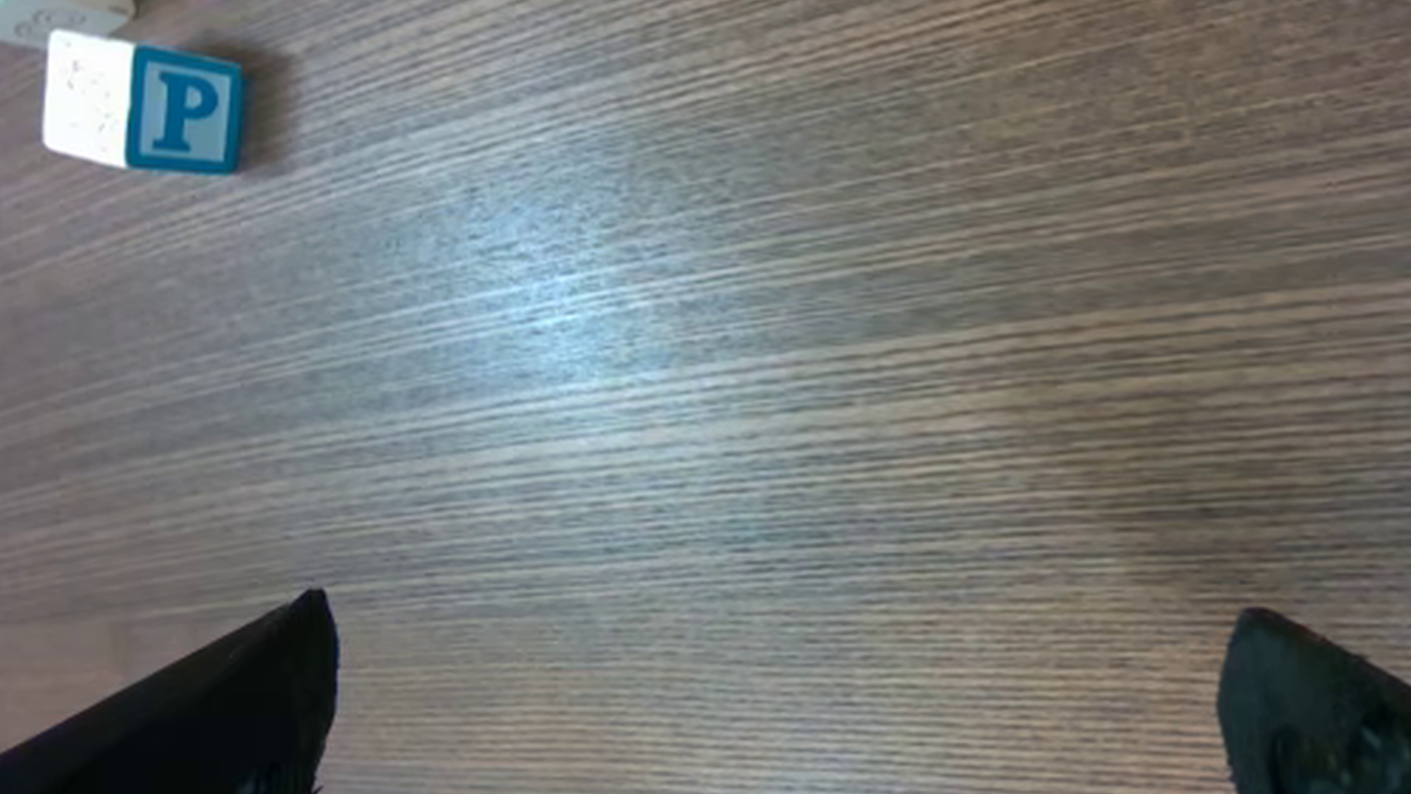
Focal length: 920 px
**Question:** What's the small wooden cube at (143, 103)'s width? A rough figure will do.
**Answer:** 1 in

